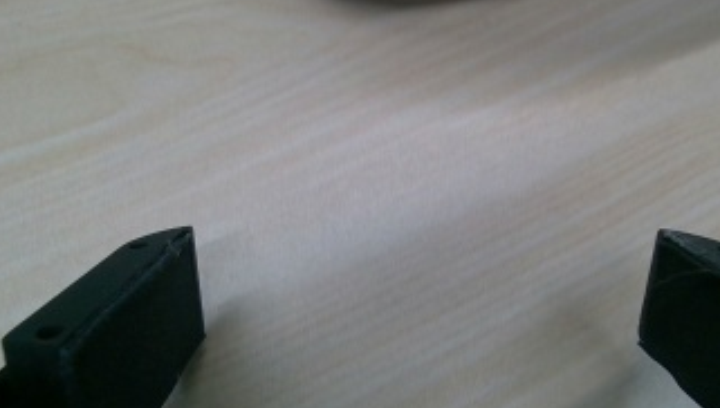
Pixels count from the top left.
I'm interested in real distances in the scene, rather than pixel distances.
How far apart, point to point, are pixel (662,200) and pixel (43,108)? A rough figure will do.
About 16 centimetres
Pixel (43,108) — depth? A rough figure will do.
About 13 centimetres
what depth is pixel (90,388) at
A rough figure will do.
About 6 centimetres
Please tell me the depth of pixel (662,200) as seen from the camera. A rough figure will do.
About 12 centimetres
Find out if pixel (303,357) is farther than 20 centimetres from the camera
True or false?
False
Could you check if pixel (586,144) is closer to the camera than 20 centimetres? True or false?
True
